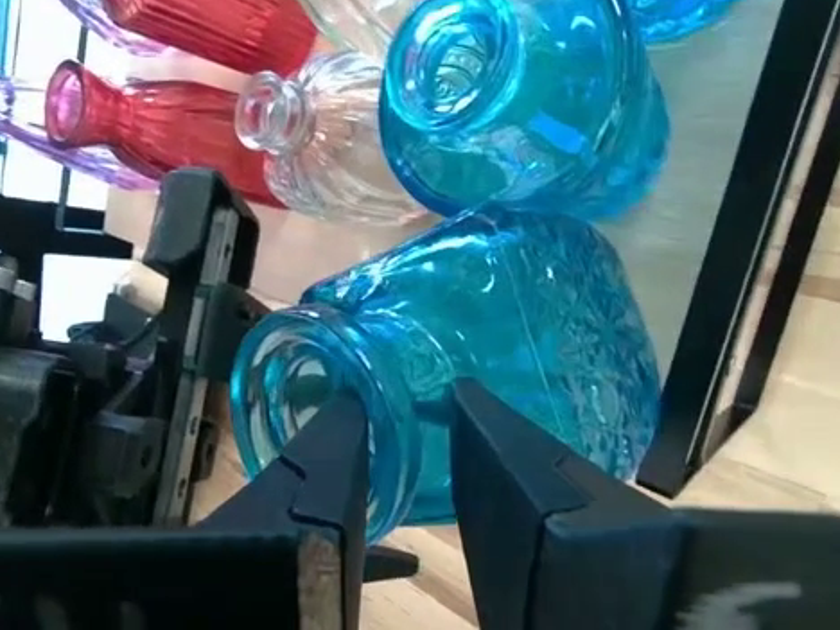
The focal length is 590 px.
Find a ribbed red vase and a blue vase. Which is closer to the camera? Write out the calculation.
Ribbed red vase: at (164, 121), depth ~ 26.0 cm
Blue vase: at (494, 304), depth ~ 12.8 cm
Comparison: 12.8 < 26.0
Closer to the camera: blue vase
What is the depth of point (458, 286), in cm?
12.6
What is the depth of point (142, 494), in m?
0.175
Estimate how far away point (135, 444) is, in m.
0.165
